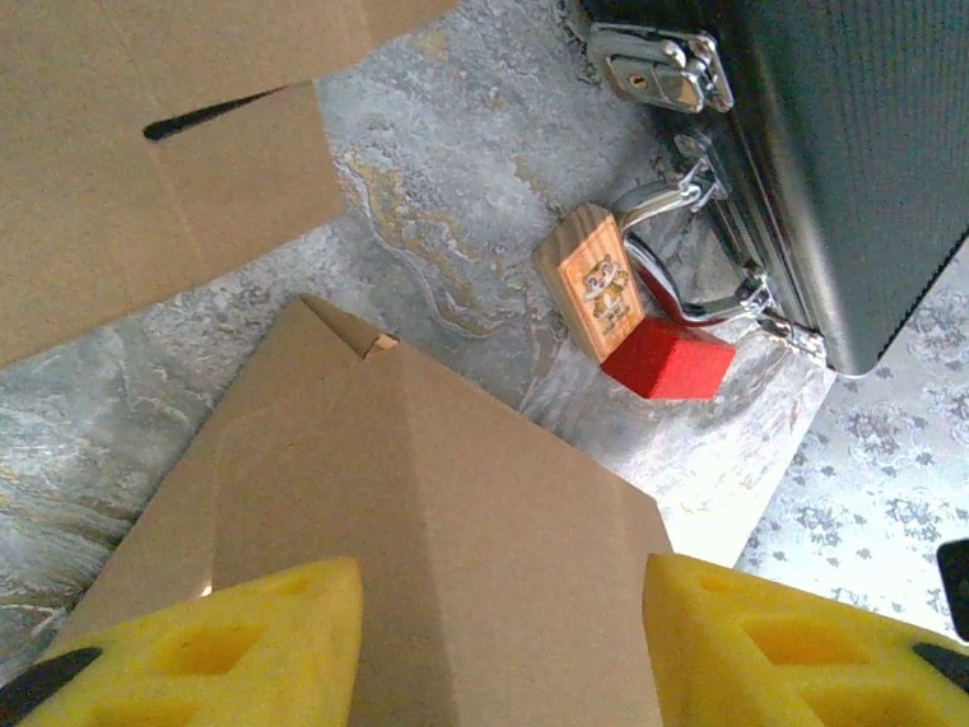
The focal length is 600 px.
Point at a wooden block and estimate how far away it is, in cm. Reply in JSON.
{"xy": [583, 264], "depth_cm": 20.9}
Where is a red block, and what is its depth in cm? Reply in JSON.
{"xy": [668, 359], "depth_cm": 24.9}
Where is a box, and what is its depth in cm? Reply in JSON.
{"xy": [118, 220], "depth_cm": 12.0}
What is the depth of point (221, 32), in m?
0.110
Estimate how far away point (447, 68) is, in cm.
15.8
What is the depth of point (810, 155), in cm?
17.6
